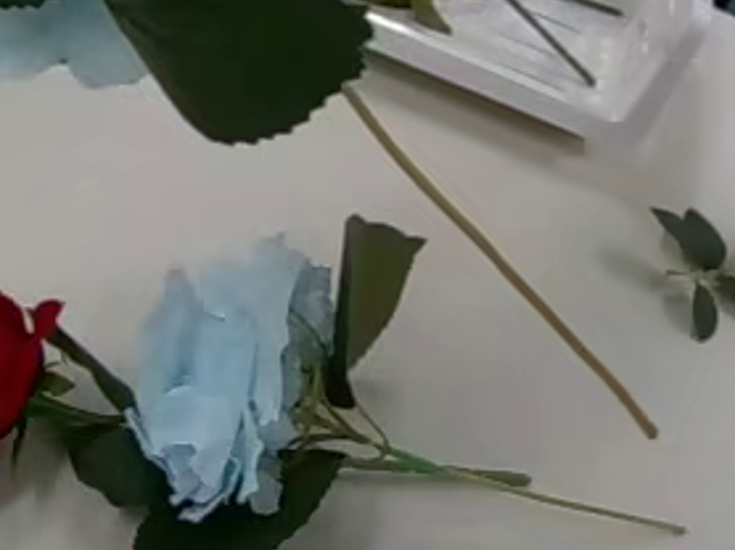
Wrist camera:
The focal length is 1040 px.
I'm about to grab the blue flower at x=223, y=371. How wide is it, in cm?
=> Around 6.9 centimetres, I'd say.
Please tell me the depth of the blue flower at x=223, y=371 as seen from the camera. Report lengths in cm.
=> 40.7 centimetres, roughly.
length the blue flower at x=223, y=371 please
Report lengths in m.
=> About 0.118 metres.
